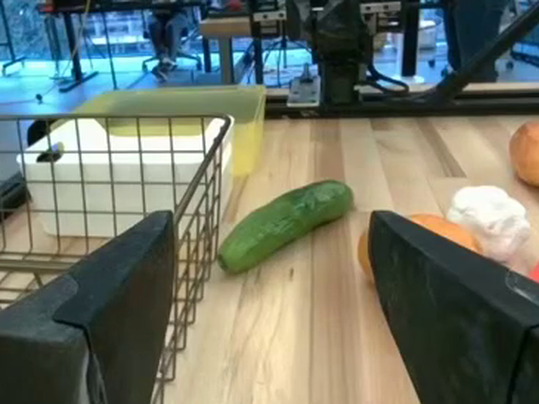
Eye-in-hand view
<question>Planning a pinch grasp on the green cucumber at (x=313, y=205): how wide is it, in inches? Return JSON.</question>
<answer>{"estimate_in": 1.5}</answer>
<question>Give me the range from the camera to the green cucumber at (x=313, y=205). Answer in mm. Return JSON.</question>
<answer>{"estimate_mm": 430}</answer>
